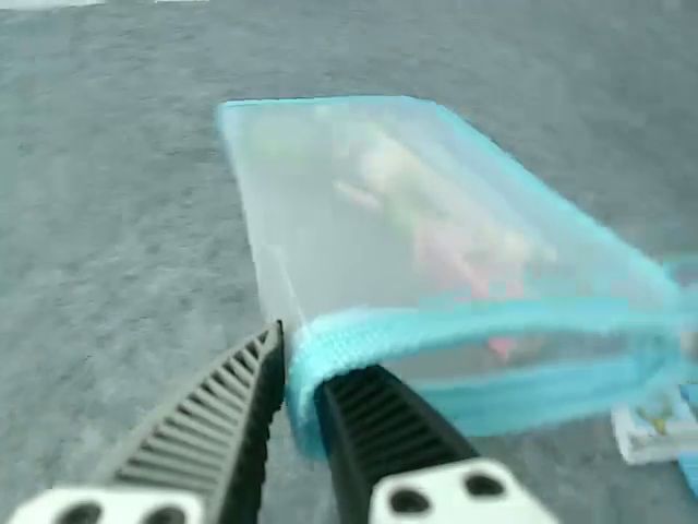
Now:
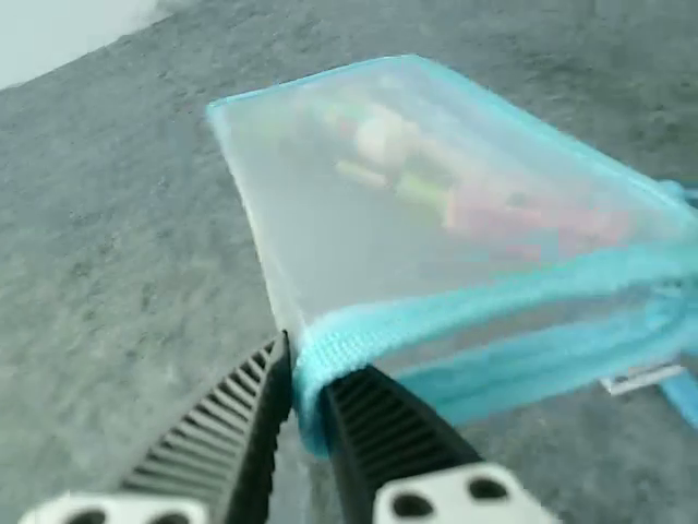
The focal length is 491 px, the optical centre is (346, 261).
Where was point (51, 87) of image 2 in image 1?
[162, 41]
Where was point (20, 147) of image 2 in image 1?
[118, 87]
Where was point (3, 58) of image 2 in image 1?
out of view
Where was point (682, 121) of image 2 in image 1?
out of view
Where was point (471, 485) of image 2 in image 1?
on the gripper
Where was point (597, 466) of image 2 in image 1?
out of view
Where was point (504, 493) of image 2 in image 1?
on the gripper
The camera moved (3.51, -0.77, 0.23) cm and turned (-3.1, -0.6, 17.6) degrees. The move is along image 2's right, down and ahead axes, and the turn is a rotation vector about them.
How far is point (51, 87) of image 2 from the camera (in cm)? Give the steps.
Same point in image 1: (162, 41)
Lens distortion: small
Without the rotation = (162, 41) rotated by (3.1, 0.6, -17.6) degrees = (101, 77)
Shift in x = 101 − 51 = 50 px
Pixels from centre = 101 − 346 = -245 px
Depth = (focal length × move right − pixels from centre × move ahead) ÷ shift = (491 × 3.51 − (-245) × 0.23) ÷ 50 = (1723.41 − (-56.35)) ÷ 50 = 1779.76 ÷ 50 = 35.6 cm
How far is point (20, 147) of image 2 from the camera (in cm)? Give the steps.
Same point in image 1: (118, 87)
Lens distortion: small
Without the rotation = (118, 87) rotated by (3.1, 0.6, -17.6) degrees = (74, 136)
Shift in x = 74 − 20 = 54 px
Pixels from centre = 74 − 346 = -272 px
Depth = (focal length × move right − pixels from centre × move ahead) ÷ shift = (491 × 3.51 − (-272) × 0.23) ÷ 54 = (1723.41 − (-62.56)) ÷ 54 = 1785.97 ÷ 54 = 33.1 cm
